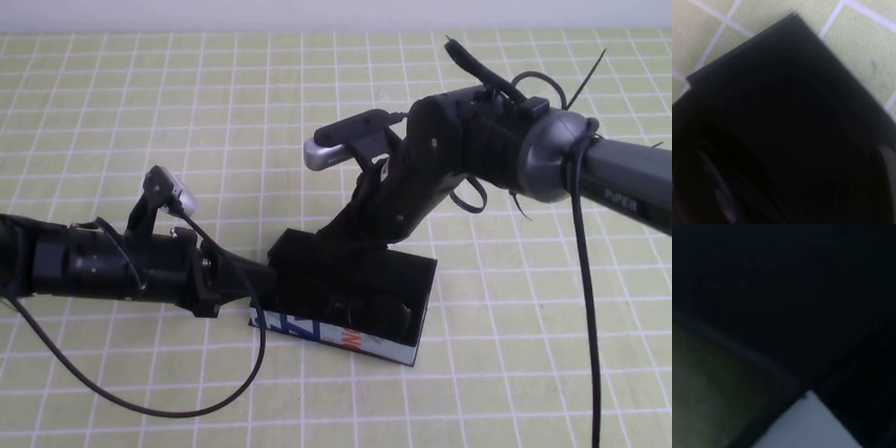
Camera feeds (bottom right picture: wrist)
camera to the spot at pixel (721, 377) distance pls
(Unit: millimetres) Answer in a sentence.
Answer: Looking through the camera, the spot at pixel (721, 377) is about 157 mm away.
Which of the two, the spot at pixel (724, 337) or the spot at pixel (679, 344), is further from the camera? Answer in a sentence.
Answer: Of the spot at pixel (724, 337) and the spot at pixel (679, 344), the one farther from the camera is the spot at pixel (679, 344).
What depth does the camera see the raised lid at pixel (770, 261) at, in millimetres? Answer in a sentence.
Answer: The raised lid at pixel (770, 261) is at a depth of 152 mm.
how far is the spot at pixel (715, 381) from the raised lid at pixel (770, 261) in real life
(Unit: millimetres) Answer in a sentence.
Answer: As the crow flies, the raised lid at pixel (770, 261) to the spot at pixel (715, 381) is 29 mm.
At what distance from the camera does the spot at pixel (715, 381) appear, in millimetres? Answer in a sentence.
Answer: The depth at the spot at pixel (715, 381) is 156 mm.
